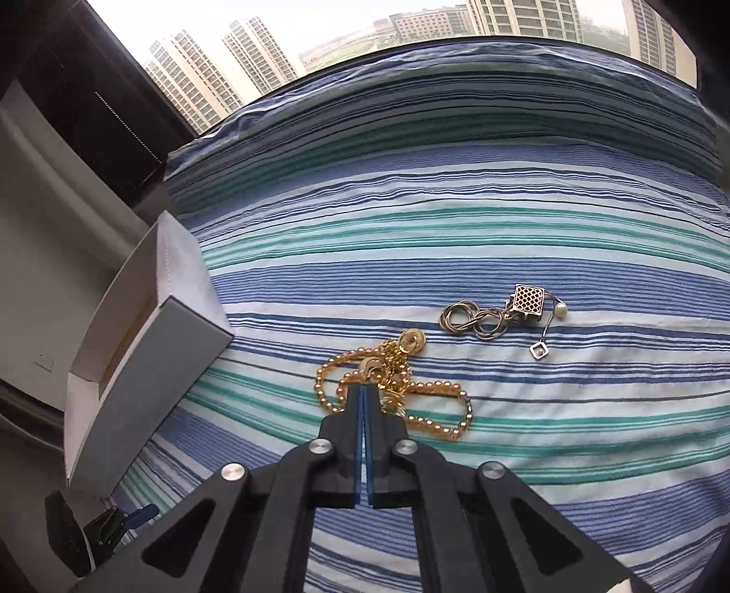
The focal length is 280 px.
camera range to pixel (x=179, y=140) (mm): 519
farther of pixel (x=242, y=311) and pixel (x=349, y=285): pixel (x=242, y=311)
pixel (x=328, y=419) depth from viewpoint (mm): 96
